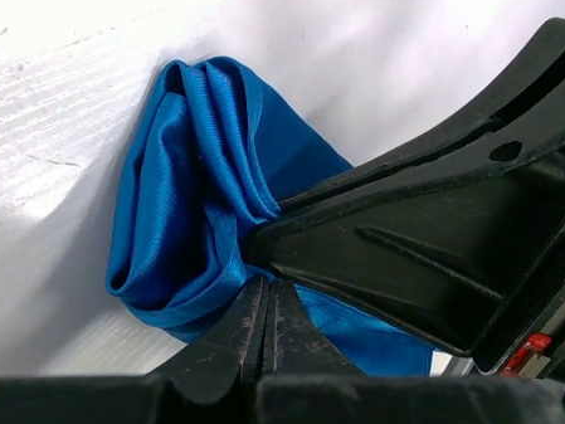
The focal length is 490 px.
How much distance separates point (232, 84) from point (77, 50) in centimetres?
4.7

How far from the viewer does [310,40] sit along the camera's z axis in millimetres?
209

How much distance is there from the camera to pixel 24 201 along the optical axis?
0.132 metres

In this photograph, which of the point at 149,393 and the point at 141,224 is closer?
the point at 149,393

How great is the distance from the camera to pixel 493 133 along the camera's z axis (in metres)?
0.141

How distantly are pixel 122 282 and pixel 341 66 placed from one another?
14.1 centimetres

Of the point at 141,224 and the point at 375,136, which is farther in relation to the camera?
the point at 375,136

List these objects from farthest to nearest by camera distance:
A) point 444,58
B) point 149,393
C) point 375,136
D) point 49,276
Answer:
point 444,58 > point 375,136 > point 49,276 > point 149,393

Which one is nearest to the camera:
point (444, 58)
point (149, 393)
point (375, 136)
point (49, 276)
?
point (149, 393)

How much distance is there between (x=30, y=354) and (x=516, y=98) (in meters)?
0.159

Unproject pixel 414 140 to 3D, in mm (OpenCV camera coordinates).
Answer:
(43, -23, 161)

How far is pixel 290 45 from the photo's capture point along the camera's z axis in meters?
0.200

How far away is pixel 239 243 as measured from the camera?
15.2cm

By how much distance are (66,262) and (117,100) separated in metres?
0.050

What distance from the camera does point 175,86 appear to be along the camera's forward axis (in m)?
0.159

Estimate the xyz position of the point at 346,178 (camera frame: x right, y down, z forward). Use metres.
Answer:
(0.021, -0.011, 0.158)

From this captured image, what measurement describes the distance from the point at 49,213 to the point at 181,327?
50 mm

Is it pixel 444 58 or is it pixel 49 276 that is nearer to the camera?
pixel 49 276

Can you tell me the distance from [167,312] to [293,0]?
13.2 centimetres

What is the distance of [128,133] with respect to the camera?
0.500 feet

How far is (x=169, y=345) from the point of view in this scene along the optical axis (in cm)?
17.6

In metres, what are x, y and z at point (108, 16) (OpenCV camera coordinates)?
(-0.049, -0.055, 0.143)

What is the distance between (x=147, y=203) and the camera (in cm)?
14.8
